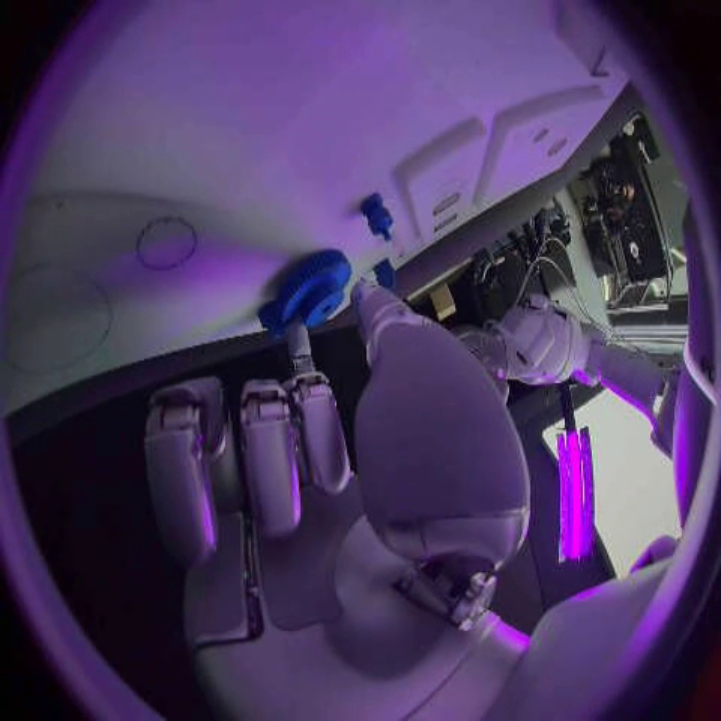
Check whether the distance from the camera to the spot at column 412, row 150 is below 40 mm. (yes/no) No.
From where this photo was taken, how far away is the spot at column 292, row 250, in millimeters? ~105 mm.
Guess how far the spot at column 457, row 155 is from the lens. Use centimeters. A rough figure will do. ~8 cm.
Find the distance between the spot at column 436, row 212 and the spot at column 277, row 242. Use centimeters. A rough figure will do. ~12 cm.
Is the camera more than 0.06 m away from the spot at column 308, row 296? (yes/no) Yes.
